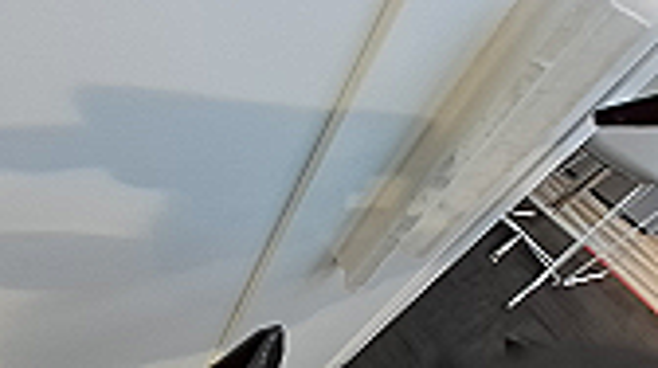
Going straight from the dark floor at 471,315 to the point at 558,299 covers 63.5 centimeters.
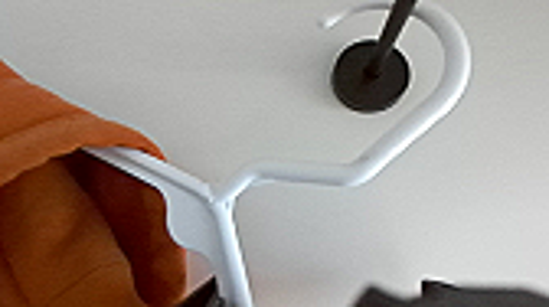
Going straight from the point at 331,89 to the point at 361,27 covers 4.5 centimeters.
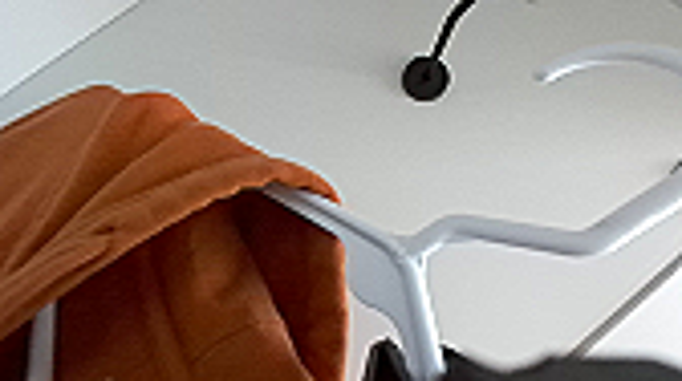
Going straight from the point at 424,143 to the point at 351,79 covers 8.9 centimeters.
